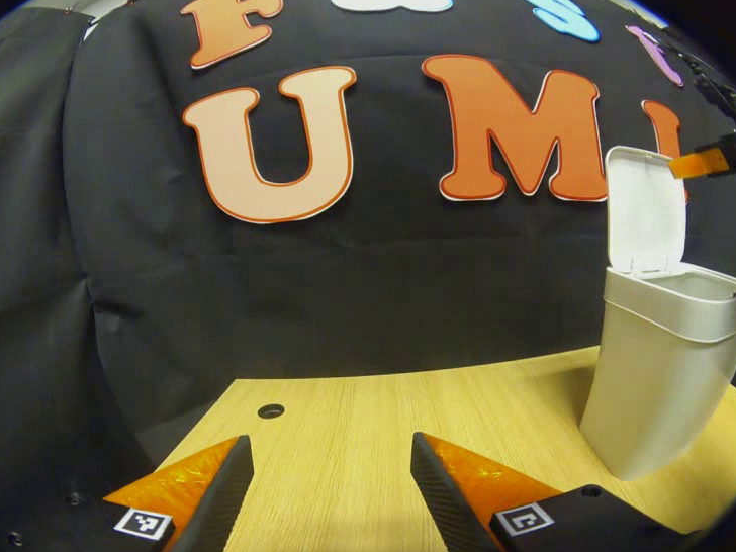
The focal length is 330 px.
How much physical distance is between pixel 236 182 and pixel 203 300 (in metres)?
0.283

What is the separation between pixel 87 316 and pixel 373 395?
594 mm

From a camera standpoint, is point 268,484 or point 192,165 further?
point 192,165

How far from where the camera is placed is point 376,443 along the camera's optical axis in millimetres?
458

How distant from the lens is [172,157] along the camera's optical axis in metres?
0.520

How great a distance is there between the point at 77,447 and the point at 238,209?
635 mm

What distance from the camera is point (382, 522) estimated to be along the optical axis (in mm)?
288

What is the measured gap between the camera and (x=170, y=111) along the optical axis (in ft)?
1.614

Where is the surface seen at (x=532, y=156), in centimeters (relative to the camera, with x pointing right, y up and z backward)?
(30.8, 25.5, -50.8)

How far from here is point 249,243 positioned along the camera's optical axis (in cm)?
57.3

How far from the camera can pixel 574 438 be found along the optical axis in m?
0.381

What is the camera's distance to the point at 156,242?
0.531 metres

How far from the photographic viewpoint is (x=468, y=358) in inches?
25.99

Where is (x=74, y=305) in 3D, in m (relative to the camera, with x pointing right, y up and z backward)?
(-0.528, -0.047, -0.405)

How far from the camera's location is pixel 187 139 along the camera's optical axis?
51.7cm

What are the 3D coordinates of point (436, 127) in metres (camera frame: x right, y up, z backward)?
(0.125, 0.293, -0.503)

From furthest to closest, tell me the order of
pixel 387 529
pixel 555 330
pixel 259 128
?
pixel 555 330 > pixel 259 128 > pixel 387 529

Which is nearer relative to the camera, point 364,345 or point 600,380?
point 600,380

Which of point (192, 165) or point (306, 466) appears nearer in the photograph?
point (306, 466)

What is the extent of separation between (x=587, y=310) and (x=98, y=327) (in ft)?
3.388

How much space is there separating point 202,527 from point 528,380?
0.669m

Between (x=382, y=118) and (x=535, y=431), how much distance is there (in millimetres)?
641

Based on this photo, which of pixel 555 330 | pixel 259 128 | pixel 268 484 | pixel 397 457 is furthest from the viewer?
pixel 555 330
